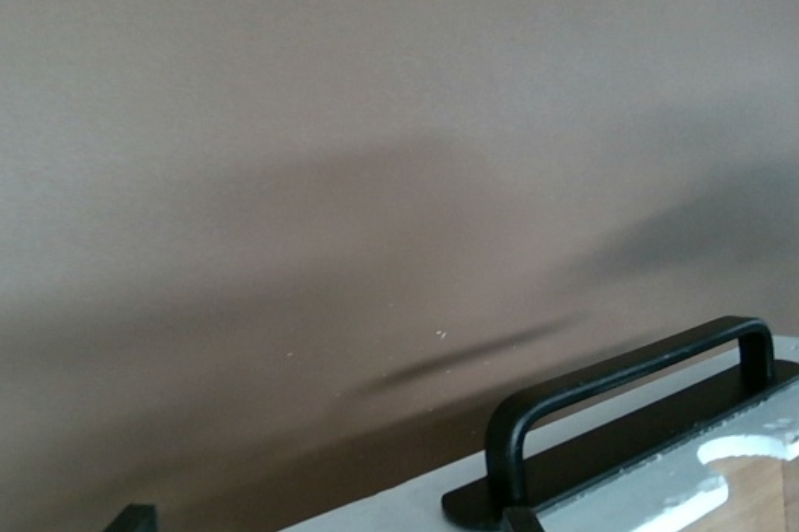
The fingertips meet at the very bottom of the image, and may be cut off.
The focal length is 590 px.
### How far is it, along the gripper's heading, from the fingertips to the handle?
Approximately 0.052 m

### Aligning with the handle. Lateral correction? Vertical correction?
Right 0.071 m, up 0.019 m

